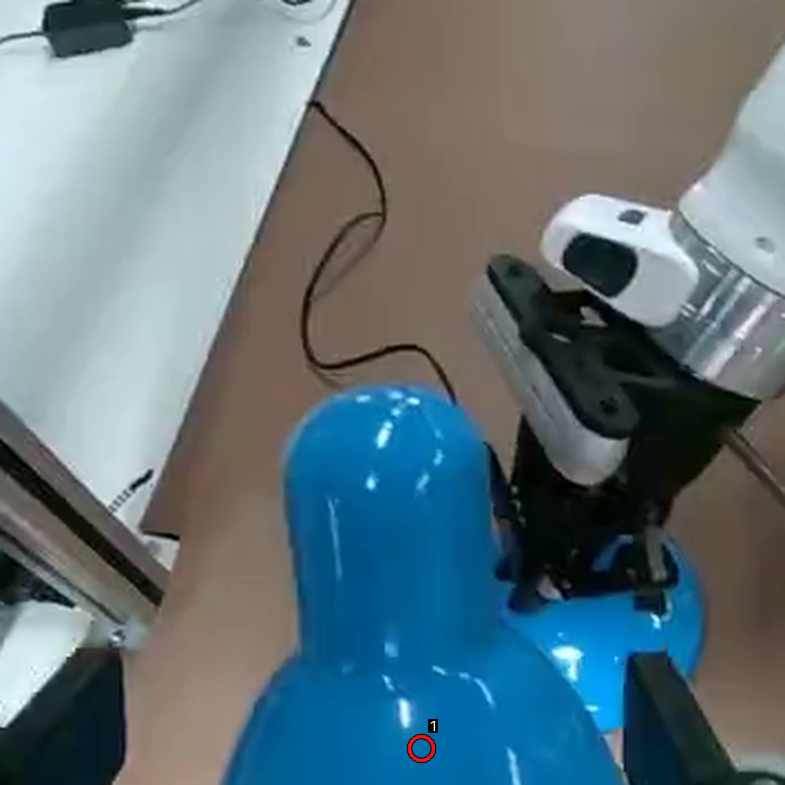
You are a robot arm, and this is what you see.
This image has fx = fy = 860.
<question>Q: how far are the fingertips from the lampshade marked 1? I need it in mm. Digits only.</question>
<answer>33</answer>
